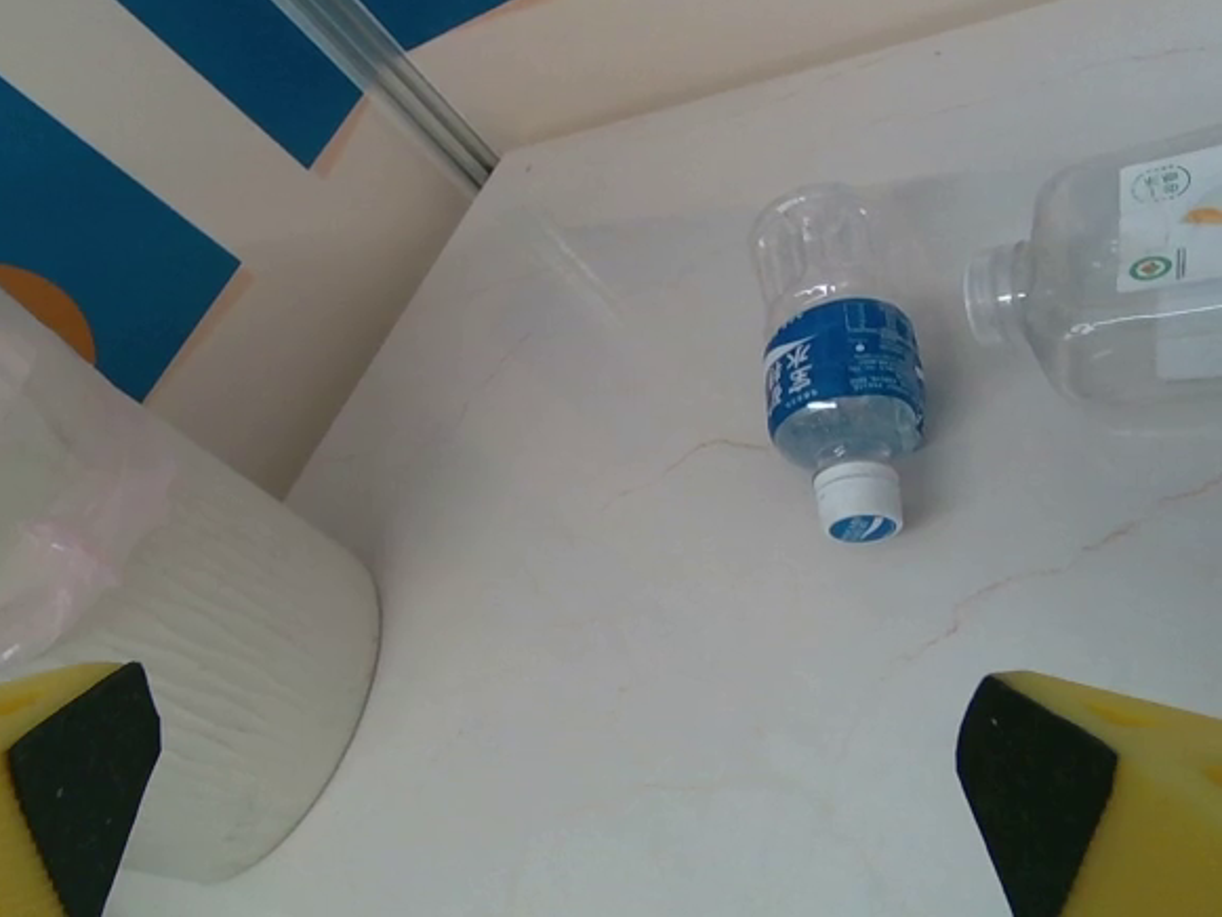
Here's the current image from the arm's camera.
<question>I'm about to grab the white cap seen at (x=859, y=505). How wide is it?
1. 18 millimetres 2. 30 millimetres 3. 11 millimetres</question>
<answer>2</answer>
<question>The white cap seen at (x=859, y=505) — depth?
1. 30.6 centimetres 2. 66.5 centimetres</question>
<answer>1</answer>
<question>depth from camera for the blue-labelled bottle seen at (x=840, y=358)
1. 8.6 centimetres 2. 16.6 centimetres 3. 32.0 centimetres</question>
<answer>3</answer>
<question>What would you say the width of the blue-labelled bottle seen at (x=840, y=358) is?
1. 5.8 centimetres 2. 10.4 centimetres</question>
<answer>1</answer>
